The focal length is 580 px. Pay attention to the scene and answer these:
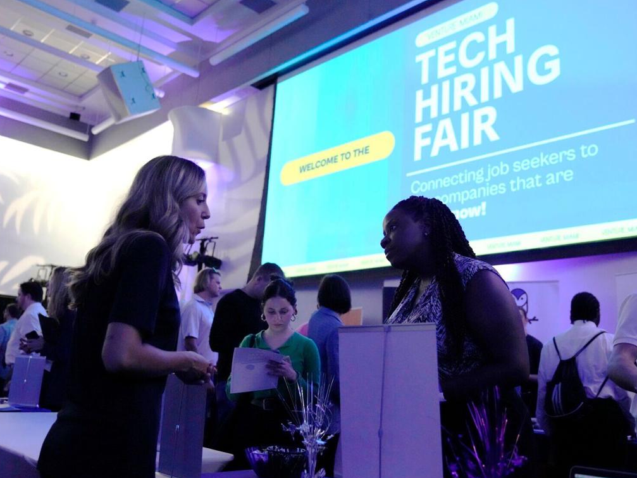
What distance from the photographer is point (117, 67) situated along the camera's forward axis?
5586mm

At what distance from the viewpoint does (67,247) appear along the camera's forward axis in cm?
928

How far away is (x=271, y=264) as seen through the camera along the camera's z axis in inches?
128

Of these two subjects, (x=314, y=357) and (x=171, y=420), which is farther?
(x=314, y=357)

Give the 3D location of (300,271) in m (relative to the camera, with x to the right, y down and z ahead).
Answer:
(-0.16, 0.29, 5.12)

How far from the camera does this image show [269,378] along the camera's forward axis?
2.00 m

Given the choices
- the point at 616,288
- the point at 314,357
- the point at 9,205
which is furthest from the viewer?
the point at 9,205

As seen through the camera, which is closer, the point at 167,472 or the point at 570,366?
the point at 167,472

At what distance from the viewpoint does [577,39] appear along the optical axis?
3.40 m

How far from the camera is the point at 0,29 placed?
20.0 ft

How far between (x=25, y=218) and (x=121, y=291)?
8806mm

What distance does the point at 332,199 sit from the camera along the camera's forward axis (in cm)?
491

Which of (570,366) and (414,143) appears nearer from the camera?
(570,366)

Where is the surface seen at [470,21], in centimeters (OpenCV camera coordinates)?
(109, -157, 413)

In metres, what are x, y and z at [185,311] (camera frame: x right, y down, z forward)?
(-0.83, 0.45, 3.64)

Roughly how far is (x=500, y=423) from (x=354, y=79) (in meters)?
4.67

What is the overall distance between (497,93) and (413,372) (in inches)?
134

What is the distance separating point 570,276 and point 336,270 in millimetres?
1908

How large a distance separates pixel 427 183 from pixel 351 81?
1478 mm

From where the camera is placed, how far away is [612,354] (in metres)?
1.62

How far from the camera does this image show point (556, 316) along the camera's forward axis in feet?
10.7

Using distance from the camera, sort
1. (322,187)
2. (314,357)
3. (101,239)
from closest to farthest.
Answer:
(101,239) < (314,357) < (322,187)

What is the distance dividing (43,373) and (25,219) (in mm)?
6327
